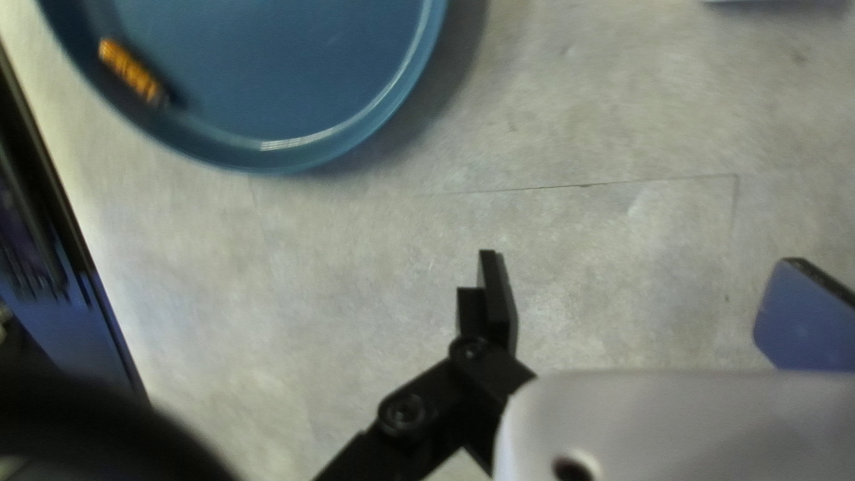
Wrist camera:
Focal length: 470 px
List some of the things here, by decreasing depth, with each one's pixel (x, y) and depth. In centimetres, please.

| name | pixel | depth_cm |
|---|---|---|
| blue plastic object | [269, 86] | 29.1 |
| orange and black battery | [112, 54] | 28.6 |

